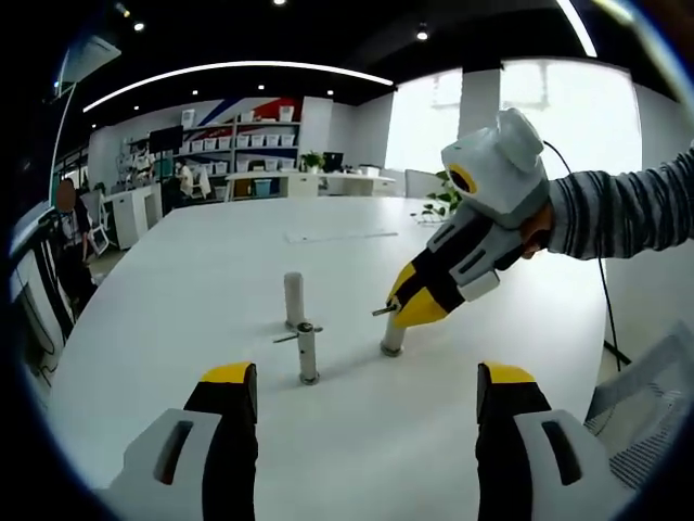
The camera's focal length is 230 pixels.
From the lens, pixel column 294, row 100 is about 4.12 m away.
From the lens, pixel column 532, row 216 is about 0.14 m away.
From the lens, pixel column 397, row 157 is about 3.79 m away.
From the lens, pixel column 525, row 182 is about 0.12 m away.
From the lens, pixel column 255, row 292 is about 0.30 m away.
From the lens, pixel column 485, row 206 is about 0.16 m away.
